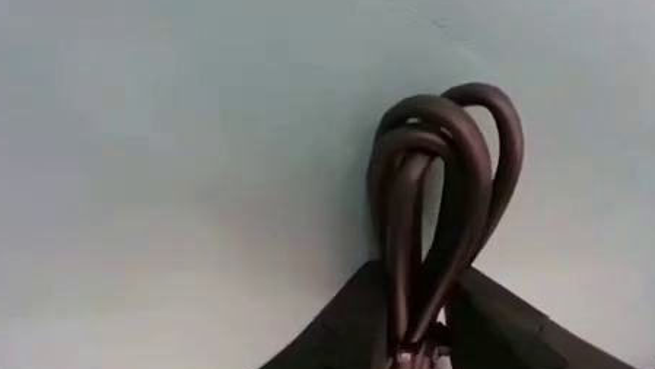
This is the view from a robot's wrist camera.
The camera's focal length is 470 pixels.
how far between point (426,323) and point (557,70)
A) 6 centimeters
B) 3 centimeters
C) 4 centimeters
A
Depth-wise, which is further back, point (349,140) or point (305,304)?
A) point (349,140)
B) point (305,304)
B
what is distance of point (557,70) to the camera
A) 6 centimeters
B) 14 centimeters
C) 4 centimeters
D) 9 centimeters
D
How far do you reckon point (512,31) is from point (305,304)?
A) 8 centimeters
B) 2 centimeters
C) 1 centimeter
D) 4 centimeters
A
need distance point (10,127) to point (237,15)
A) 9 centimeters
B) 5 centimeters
B
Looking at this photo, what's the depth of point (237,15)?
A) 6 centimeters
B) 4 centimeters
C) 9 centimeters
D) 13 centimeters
C
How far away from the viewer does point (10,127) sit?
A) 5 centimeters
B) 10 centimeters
B
